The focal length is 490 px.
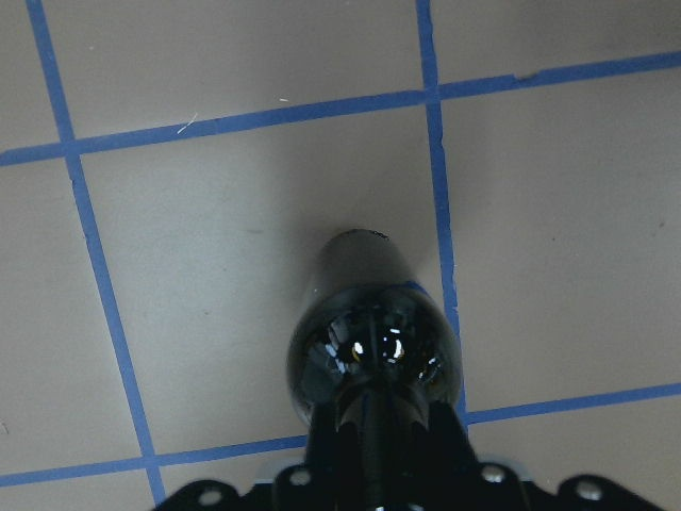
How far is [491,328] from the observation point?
0.360 metres

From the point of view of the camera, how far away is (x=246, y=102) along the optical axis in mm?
320

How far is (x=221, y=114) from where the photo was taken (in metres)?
0.322

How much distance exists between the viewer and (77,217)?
336mm

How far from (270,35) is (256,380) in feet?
0.785

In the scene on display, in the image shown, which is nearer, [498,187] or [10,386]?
[498,187]

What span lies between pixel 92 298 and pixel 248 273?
0.113 m

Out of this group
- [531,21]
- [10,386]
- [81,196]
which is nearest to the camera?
[531,21]

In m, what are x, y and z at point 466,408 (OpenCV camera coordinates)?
(0.092, 0.117, 0.374)

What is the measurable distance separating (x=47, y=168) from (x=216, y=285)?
13.6 cm

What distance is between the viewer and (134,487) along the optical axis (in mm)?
385

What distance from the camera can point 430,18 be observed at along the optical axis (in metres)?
0.310

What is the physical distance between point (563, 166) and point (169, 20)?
0.897 feet

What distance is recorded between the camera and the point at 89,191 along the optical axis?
1.089ft

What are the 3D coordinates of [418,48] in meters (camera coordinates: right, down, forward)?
(0.047, -0.132, 0.314)

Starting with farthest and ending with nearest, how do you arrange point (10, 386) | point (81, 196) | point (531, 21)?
point (10, 386) > point (81, 196) > point (531, 21)

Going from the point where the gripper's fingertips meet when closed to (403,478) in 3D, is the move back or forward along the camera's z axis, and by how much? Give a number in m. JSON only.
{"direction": "back", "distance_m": 0.043}

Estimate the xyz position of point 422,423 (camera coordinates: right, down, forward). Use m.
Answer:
(0.023, 0.050, 0.146)

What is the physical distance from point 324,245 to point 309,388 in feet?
0.552

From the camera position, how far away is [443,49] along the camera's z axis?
0.315 meters

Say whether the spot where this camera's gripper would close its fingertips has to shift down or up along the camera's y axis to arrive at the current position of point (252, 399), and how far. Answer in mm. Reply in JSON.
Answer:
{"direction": "down", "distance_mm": 51}

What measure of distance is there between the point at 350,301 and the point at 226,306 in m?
0.188

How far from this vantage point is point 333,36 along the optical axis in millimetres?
312

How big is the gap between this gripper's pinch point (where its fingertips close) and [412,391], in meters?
0.017

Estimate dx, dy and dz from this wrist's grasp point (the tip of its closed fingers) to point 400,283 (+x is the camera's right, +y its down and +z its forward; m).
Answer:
(0.011, -0.047, 0.041)

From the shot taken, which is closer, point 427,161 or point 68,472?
point 427,161

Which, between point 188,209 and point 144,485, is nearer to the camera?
point 188,209
